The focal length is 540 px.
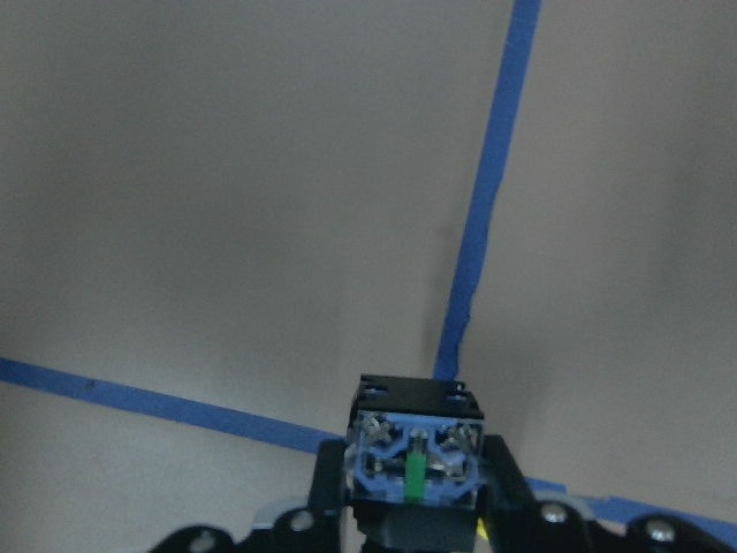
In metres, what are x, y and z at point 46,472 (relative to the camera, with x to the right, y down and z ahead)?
(-0.135, 0.081, 0.221)

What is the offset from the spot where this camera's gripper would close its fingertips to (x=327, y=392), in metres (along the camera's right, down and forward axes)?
(-0.029, -0.013, 0.050)

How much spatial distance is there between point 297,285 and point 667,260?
14.0 centimetres

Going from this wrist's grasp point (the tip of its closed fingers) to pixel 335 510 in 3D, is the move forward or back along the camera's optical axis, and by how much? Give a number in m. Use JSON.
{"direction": "back", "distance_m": 0.041}

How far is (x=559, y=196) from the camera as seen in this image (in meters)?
0.201

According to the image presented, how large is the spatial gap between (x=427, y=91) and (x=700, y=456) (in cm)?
17.2

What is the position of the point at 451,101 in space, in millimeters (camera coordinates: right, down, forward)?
(31, -67, 202)

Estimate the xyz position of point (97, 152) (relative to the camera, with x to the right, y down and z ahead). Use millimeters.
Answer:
(-109, -50, 214)

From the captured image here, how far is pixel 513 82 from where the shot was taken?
0.657 feet

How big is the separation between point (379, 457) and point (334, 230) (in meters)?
0.095

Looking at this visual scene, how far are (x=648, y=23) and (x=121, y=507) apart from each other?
0.916 feet

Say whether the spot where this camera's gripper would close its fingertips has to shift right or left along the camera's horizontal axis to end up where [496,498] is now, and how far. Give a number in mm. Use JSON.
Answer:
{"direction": "right", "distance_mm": 19}

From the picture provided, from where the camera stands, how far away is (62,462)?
0.724 ft

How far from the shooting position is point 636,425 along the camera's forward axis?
0.202 m

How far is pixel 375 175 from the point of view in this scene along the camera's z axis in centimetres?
20.6

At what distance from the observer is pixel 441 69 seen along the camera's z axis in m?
0.202

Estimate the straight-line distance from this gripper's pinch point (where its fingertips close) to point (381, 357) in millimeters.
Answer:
55

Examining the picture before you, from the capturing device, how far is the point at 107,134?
213 millimetres

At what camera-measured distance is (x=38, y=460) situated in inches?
8.72

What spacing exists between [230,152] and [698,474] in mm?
217

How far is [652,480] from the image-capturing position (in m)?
0.203

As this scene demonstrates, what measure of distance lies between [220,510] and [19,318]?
0.376 ft
